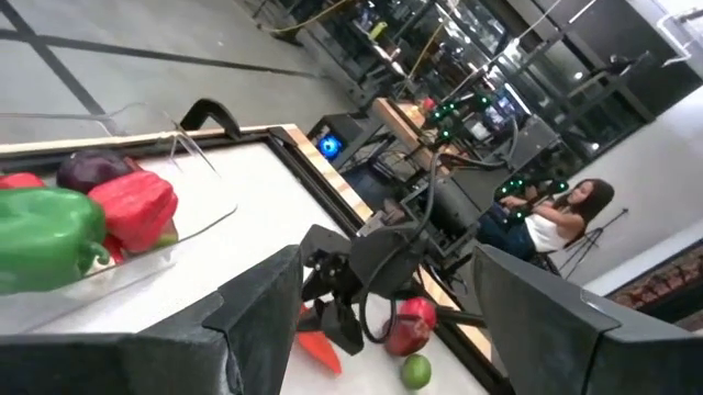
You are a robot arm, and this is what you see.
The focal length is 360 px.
Prompt: Sideways move to line up with the green pepper near (52,218), please. In centimetres, please.
Response: left: 22.6

Prompt: Given the gripper's current pointing direction, how far ahead of the fingertips is the green pepper near (52,218), in centimetres?
Response: 13.3

